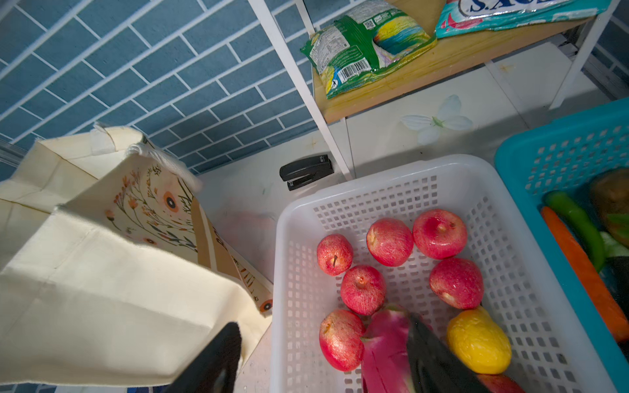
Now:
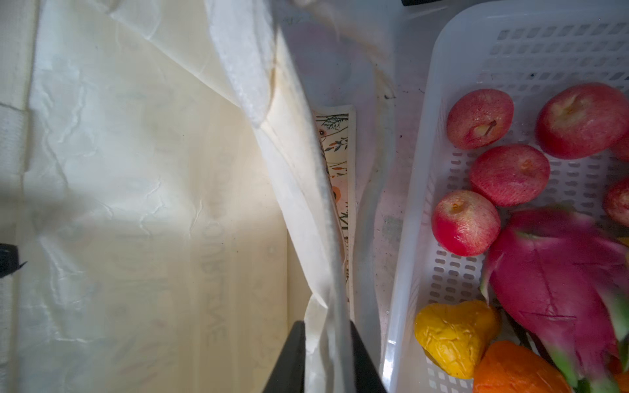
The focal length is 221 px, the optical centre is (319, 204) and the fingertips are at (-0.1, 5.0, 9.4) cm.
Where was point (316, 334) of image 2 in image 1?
out of view
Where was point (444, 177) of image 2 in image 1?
[334, 299]
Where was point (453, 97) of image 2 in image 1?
[315, 243]
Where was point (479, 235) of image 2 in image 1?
[343, 348]
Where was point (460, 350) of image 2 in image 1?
out of view
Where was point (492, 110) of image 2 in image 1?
[330, 249]
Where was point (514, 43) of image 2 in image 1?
[326, 211]
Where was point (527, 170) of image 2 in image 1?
[364, 284]
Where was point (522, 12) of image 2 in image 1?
[317, 199]
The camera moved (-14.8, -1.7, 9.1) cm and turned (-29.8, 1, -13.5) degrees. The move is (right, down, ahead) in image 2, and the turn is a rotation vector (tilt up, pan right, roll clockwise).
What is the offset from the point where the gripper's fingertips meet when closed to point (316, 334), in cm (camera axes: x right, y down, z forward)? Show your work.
Same point in image 1: out of view, so can't triangulate
Depth by eye ≈ 8.6 cm
Right of the camera ≈ -0.1 cm
Down from the camera ≈ 4.7 cm
From the fingertips = (right, down, depth) - fingertips = (-0.1, 4.7, 8.6) - (-0.1, 5.0, 9.4) = (0.0, -0.3, -0.8) cm
Between the fingers? yes
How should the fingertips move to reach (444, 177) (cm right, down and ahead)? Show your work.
Same point in image 1: (334, 299)
Lens distortion: small
Corrected for the turn = (334, 299) rotated by (29.8, -1, 13.5) degrees = (321, 180)
Disparity in x = 321 - 444 = -123 px
Pixels from centre = 321 - 319 = 2 px
Depth = (focal length × move right - pixels from centre × move ahead) / disparity = (221 × (-14.8) - 2 × 9.1) / (-123) = (-3270.8 - 18.2) / (-123) = -3289 / (-123) = 26.7 cm
Right of the camera ≈ 15.1 cm
Down from the camera ≈ -3.1 cm
From the fingertips = (right, down, depth) - fingertips = (15.1, -3.1, 26.7) - (-0.1, 5.0, 9.4) = (15.2, -8.1, 17.3) cm
Between the fingers? no
